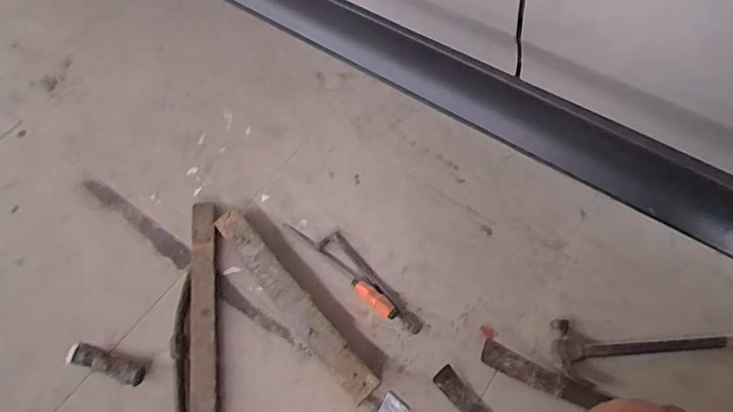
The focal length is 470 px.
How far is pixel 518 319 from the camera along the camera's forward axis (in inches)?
34.33

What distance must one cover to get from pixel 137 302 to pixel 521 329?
2.385 ft

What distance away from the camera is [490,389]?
82.4cm

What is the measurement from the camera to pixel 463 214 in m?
0.98

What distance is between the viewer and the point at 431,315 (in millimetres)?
875

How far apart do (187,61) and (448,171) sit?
0.72 m

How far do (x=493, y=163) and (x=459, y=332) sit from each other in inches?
15.62

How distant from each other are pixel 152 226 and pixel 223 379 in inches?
12.93

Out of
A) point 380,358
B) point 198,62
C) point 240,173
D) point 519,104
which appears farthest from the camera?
point 198,62

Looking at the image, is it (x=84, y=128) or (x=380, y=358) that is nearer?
(x=380, y=358)

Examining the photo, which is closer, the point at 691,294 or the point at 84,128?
the point at 691,294

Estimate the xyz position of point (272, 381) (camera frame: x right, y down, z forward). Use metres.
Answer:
(-0.166, 0.308, 0.824)

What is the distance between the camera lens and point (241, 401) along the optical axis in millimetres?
810

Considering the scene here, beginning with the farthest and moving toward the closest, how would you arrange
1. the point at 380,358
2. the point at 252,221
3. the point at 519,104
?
the point at 252,221 → the point at 380,358 → the point at 519,104

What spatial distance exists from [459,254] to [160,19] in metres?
0.99

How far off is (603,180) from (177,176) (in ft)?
2.67

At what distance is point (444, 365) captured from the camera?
83.6 centimetres

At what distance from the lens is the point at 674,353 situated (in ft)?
2.83

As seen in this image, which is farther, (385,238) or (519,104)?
(385,238)

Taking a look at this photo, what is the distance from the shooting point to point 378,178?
1028mm

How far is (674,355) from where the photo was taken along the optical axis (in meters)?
0.86

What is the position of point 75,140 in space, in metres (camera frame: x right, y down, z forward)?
(-0.662, -0.150, 1.066)

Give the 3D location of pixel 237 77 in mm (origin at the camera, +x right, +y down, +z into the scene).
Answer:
(-324, -323, 1174)
